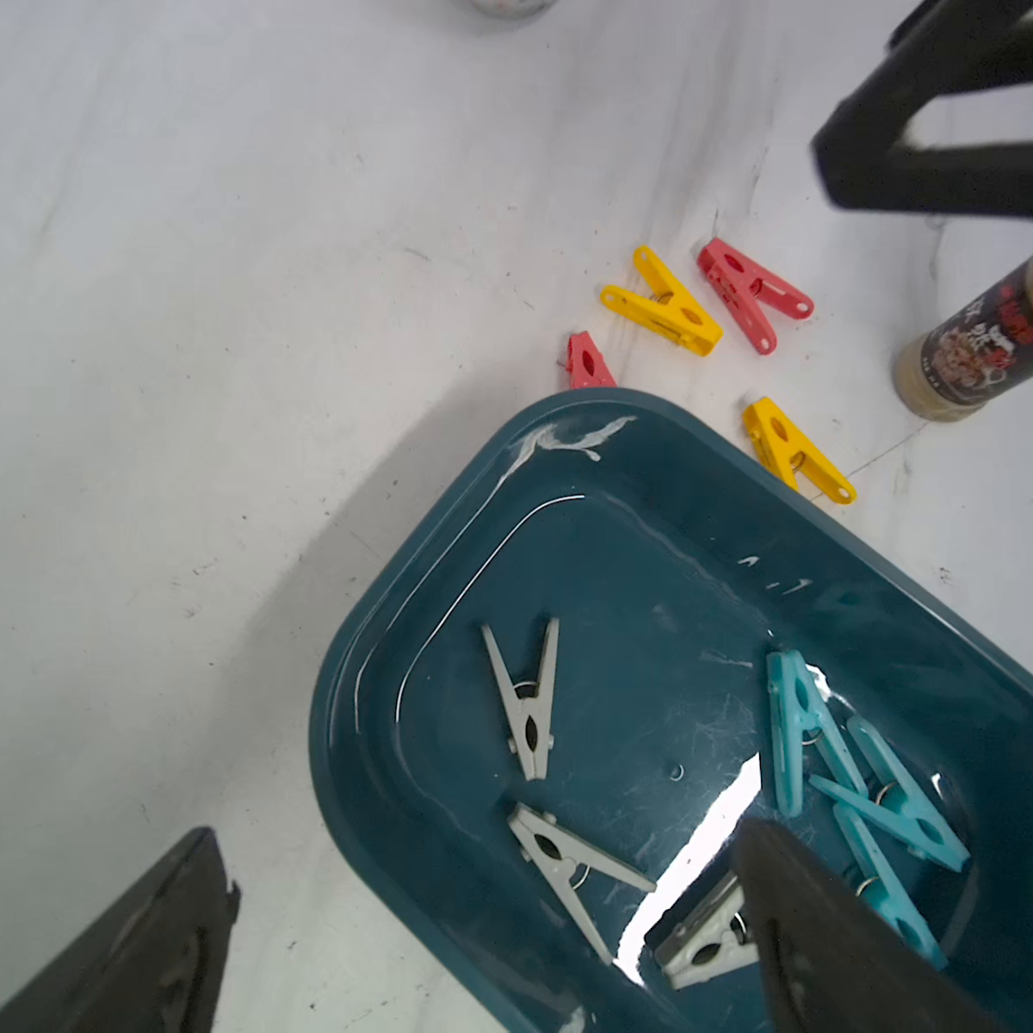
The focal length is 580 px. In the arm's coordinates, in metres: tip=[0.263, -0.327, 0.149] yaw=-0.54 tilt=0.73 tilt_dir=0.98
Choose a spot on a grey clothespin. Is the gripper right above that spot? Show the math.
Grey clothespin: pixel (701, 940)
Where the gripper would land: (447, 753)
Error right in the picture ≈ 0.087 m
Error up in the picture ≈ -0.056 m
Picture right, in the arm's axes = (cos(yaw), sin(yaw)) = (cos(-0.54), sin(-0.54)) = (0.858, -0.514)
Picture up, in the arm's axes = (-sin(yaw), cos(yaw)) = (0.514, 0.858)
Move = error right × picture right + error up × picture up = 0.087 × (0.858, -0.514) + (-0.056) × (0.514, 0.858) = (0.046, -0.093) m
Goal = tip + move = (0.263, -0.327) + (0.046, -0.093) = (0.309, -0.420) m
Length of the move = √(0.046² + (-0.093)²) = 0.104 m
Lined up (within 0.02 m)? 0.104 ≥ 0.02, so no
